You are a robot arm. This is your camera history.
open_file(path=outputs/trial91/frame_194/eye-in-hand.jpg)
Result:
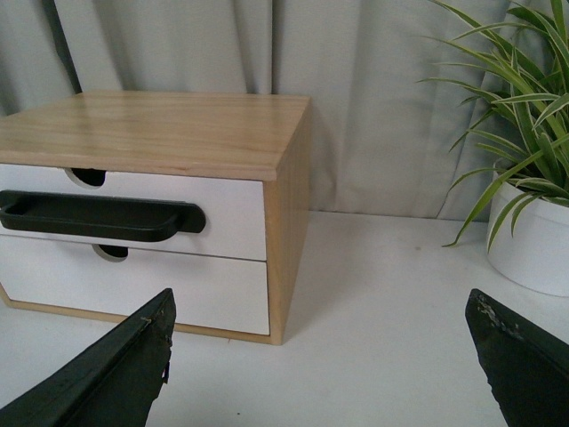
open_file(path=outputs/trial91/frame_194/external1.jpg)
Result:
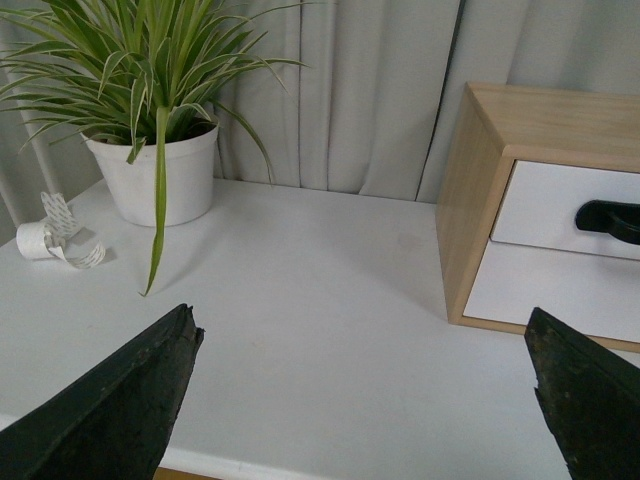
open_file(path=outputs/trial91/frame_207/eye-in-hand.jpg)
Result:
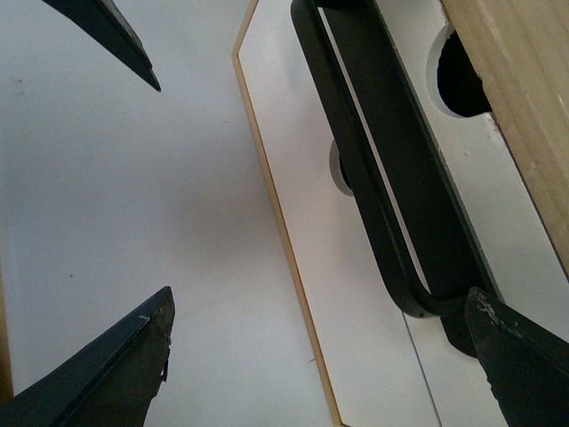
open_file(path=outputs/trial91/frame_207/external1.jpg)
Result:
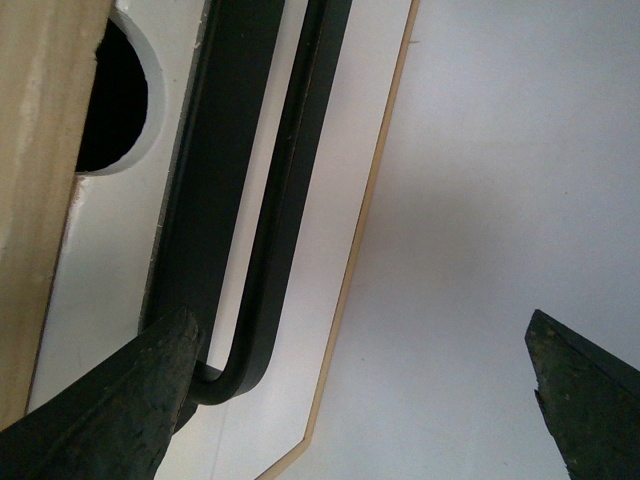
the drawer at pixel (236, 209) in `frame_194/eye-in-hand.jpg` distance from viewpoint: 12 inches
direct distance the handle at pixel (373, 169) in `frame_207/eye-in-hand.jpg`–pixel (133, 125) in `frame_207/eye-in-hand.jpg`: 8 inches
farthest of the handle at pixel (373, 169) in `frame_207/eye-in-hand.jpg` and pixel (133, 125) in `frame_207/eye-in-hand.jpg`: Pixel (133, 125) in `frame_207/eye-in-hand.jpg`
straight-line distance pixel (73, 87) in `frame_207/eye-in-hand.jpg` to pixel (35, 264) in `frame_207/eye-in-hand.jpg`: 5 inches
